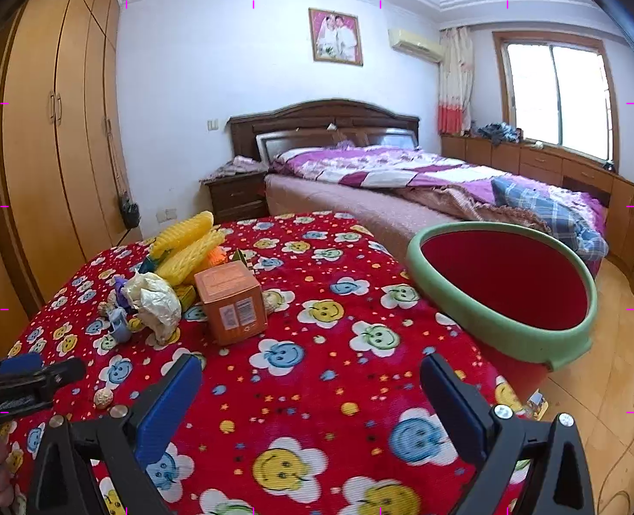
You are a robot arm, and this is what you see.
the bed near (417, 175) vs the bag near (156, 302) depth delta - 78.5 centimeters
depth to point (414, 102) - 263.0 centimeters
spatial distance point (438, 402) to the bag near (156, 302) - 20.9 centimeters
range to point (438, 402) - 8.3 centimeters
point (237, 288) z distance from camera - 18.5 centimeters
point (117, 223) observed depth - 126.7 centimeters
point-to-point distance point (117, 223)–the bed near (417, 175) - 163.6 centimeters
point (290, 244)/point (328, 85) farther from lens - Point (328, 85)
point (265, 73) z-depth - 186.7 centimeters
